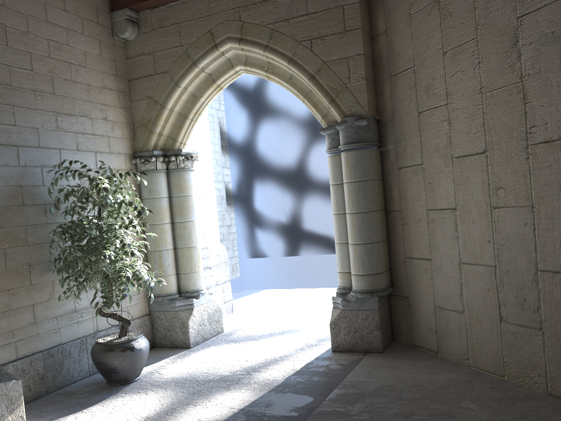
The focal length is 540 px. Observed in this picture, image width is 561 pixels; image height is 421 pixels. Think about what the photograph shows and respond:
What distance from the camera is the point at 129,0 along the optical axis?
15.2 ft

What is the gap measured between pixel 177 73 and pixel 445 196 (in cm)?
247

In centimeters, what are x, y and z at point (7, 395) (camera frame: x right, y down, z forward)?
(-151, 103, 300)

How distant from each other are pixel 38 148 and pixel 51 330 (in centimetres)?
129

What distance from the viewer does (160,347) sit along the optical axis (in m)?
4.78

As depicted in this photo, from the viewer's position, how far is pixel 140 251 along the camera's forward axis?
12.2 feet

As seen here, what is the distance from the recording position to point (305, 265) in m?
10.8

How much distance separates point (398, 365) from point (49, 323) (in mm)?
2454

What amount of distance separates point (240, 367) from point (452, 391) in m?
1.56

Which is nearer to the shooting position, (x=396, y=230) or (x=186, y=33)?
(x=396, y=230)

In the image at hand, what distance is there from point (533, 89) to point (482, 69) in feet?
1.34

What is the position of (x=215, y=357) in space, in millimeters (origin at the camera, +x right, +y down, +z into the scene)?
(-520, 1173, 4305)

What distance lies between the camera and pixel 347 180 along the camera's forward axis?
4.05 meters

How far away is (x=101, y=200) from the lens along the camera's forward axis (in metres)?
3.66

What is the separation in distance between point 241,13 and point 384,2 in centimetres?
113

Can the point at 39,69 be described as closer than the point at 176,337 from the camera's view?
Yes

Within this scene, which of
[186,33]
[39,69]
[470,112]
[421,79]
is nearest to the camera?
[470,112]

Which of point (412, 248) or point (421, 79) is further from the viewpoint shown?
point (412, 248)

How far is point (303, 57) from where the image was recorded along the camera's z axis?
416 cm

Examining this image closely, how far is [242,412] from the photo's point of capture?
3.06 m

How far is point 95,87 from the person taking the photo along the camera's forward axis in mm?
4449

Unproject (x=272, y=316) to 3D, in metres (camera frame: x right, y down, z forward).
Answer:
(-0.08, 1.13, 5.71)

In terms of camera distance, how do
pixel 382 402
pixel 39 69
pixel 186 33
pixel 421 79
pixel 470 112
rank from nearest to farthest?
pixel 382 402, pixel 470 112, pixel 421 79, pixel 39 69, pixel 186 33
